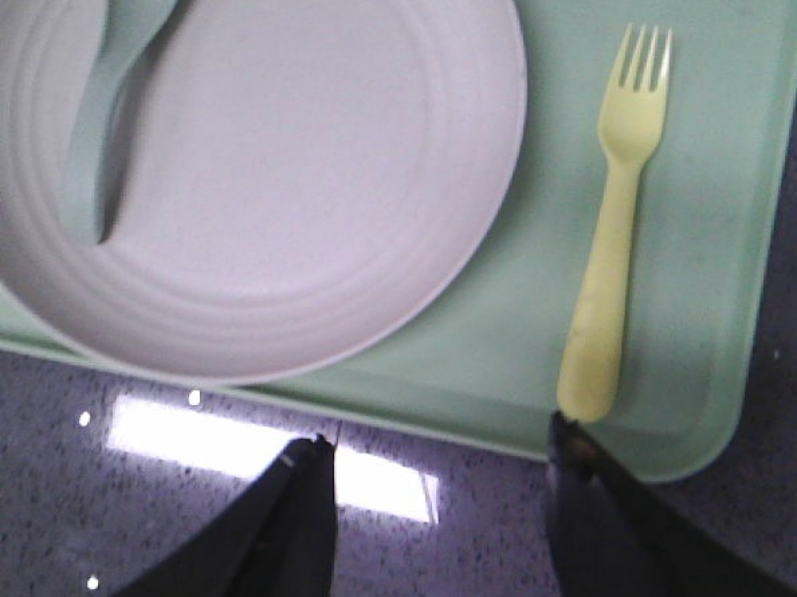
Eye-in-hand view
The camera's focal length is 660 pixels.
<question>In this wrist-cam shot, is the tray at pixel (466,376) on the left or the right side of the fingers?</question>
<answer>right</answer>
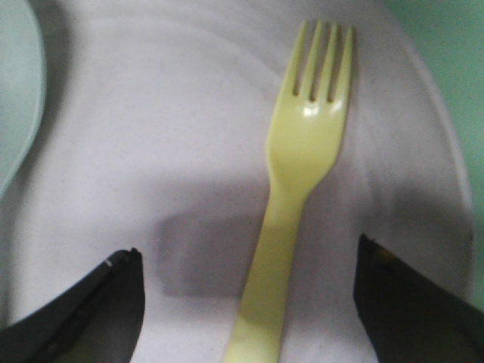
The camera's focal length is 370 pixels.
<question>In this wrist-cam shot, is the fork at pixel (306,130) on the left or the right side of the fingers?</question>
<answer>right</answer>
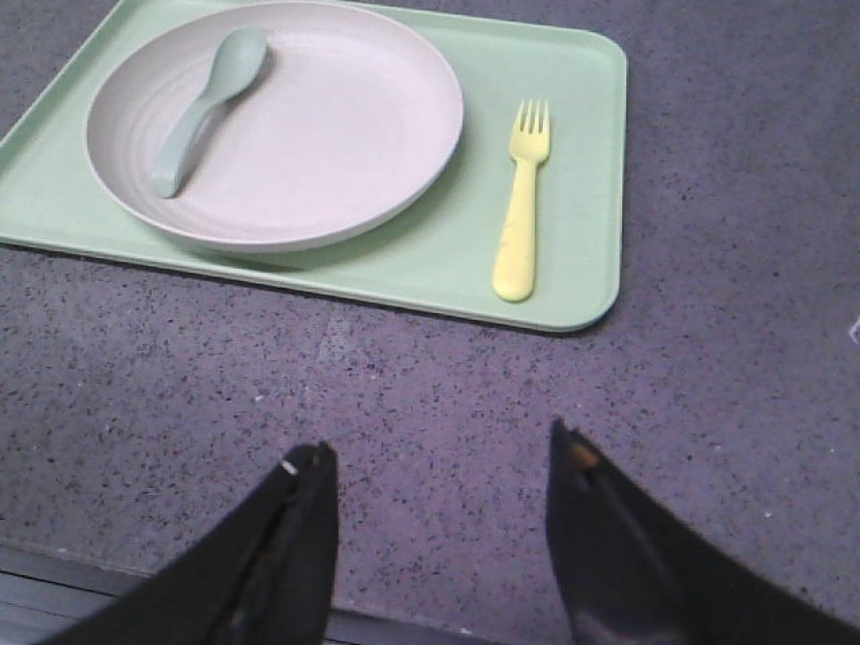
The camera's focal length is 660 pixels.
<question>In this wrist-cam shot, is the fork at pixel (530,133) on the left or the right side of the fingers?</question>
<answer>right</answer>
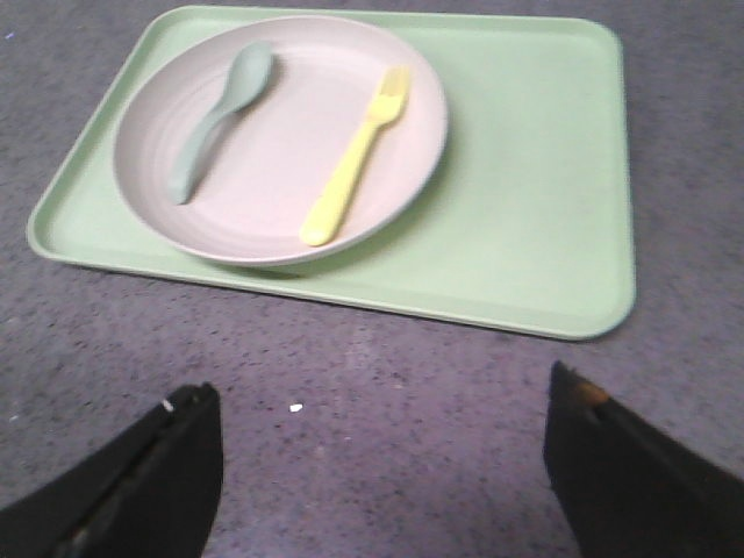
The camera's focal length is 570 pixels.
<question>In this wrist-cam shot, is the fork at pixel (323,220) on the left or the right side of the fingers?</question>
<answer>left</answer>
